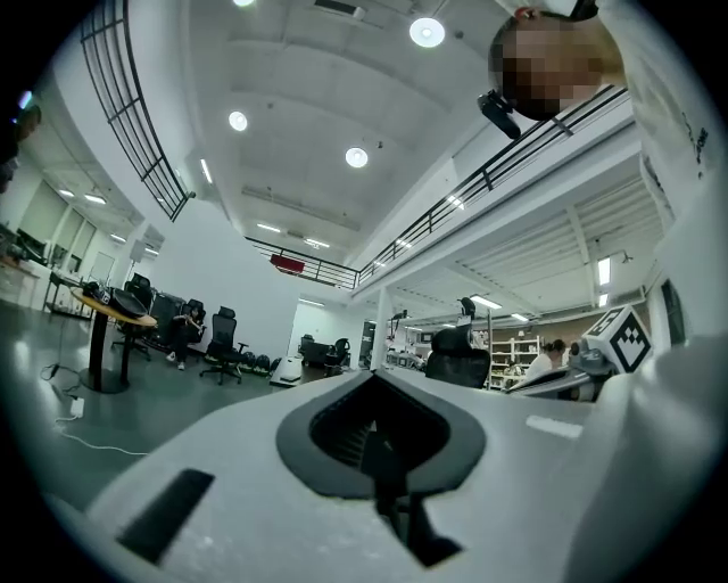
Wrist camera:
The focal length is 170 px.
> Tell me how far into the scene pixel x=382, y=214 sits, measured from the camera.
5.22 meters.
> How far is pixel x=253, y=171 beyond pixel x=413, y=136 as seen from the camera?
1.22 meters.
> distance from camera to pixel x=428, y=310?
5.29 meters.
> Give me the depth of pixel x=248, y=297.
3.23 meters.
